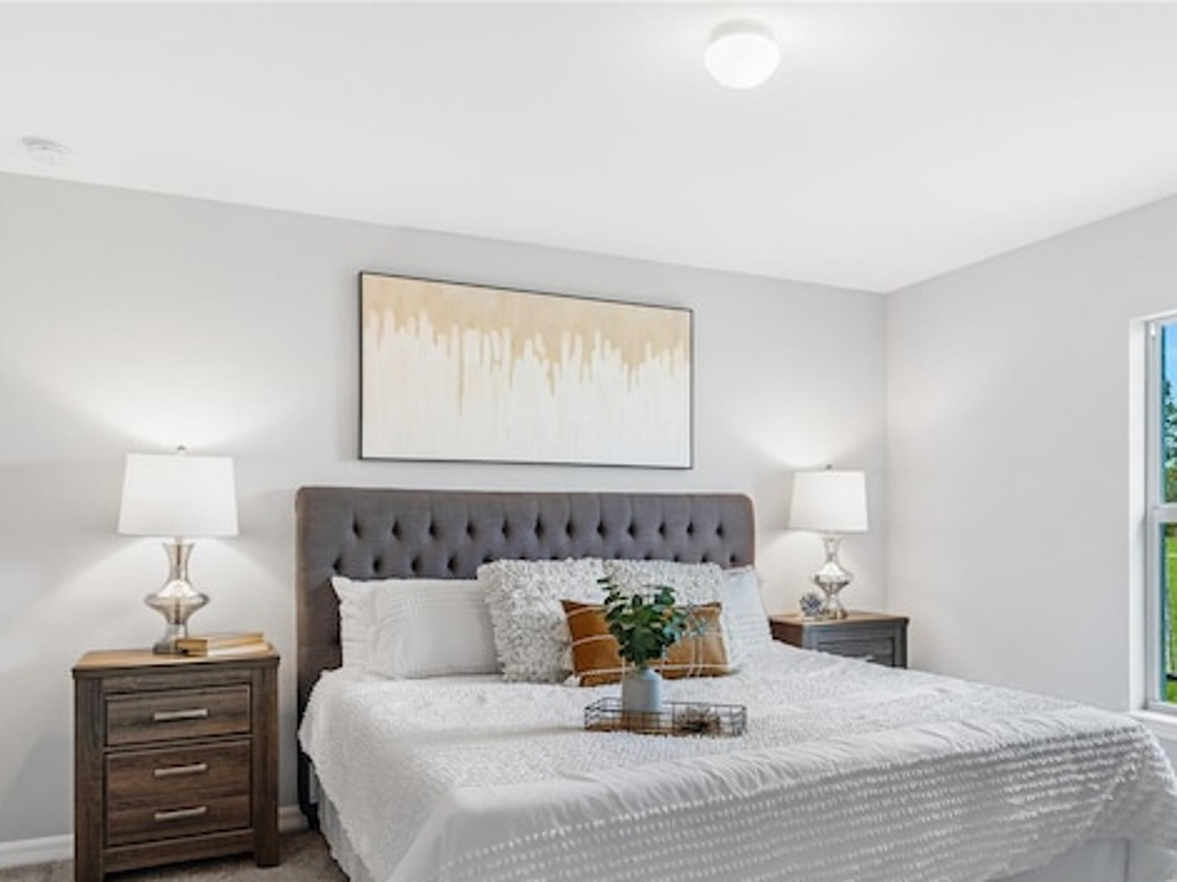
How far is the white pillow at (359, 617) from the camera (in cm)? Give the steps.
Edge pixels: (359, 579), (350, 669)
Actual span ~ 33.4 cm
Span in pixels = sqrt((359 - 350)**2 + (669 - 579)**2) = 90 px
Focal length ~ 940 px
Depth = focal length * actual span / span in pixels = 940 * 33.4 / 90 = 348.8 cm
